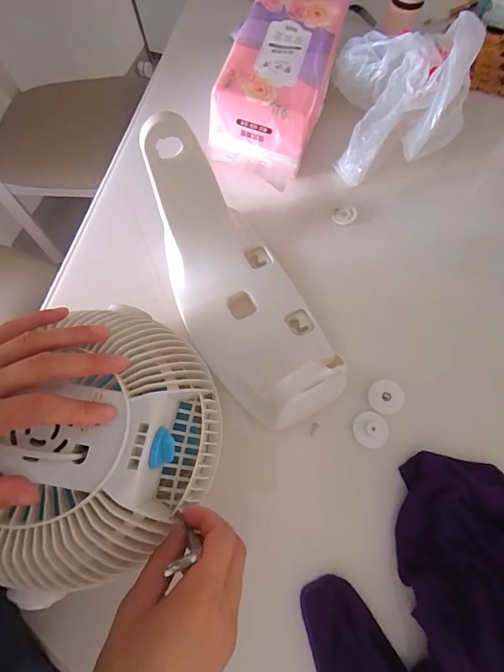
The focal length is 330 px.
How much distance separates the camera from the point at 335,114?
48.2cm

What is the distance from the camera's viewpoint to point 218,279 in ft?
1.26

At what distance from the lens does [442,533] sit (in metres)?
0.29

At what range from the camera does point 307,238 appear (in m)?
0.43

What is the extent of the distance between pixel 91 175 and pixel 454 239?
954mm

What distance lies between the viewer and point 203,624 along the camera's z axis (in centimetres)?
18.4

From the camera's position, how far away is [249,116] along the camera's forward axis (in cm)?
39.9

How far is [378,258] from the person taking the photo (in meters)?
0.43

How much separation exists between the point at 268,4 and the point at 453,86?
0.27 metres

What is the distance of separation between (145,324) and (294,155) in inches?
11.40

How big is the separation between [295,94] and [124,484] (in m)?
0.45

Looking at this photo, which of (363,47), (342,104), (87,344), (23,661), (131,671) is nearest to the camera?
(131,671)

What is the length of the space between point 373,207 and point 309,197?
91mm

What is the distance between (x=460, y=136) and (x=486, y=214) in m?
0.13

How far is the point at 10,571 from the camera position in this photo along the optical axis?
21.6 centimetres

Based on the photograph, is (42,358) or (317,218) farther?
(317,218)

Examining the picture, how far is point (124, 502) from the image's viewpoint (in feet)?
0.72

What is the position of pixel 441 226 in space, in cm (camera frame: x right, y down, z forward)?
(26.9, -15.6, 45.1)

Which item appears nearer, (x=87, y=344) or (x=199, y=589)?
(x=199, y=589)

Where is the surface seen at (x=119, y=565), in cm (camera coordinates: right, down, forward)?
(-9.2, 15.9, 23.8)

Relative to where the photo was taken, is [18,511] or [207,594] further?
[18,511]

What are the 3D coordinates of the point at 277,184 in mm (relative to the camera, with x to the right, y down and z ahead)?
(32, -187, 395)

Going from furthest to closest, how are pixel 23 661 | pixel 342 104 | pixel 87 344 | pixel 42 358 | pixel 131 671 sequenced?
pixel 342 104 → pixel 23 661 → pixel 87 344 → pixel 42 358 → pixel 131 671
